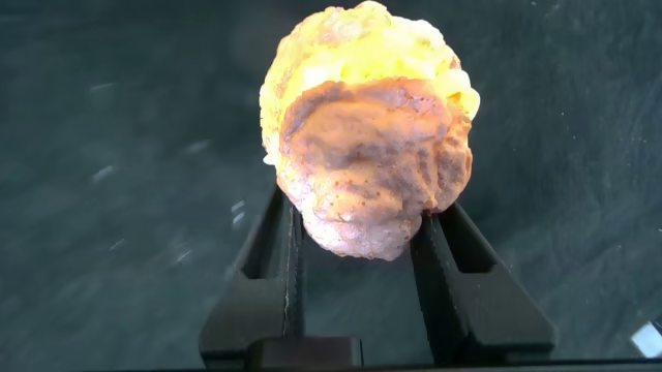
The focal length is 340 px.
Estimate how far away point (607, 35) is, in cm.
20.2
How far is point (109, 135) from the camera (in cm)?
12.5
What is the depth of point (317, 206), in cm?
7.4
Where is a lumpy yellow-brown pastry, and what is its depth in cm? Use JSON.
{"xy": [370, 101], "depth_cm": 7.0}
